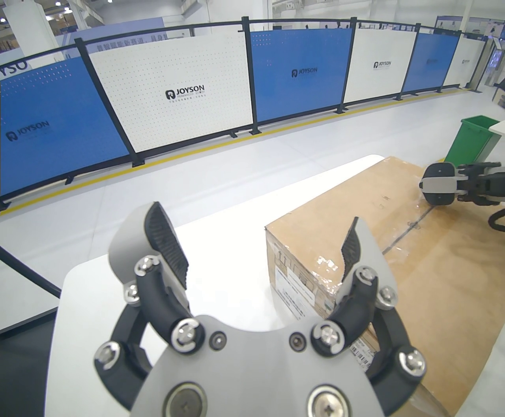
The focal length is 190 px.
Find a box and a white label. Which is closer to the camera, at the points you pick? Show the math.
Box: pixel (444, 255), depth ≈ 20.1 cm
White label: pixel (292, 275), depth ≈ 24.3 cm
Comparison: 20.1 < 24.3
Answer: box
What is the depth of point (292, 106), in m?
2.548
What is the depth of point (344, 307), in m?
0.072
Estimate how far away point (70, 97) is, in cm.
157.7
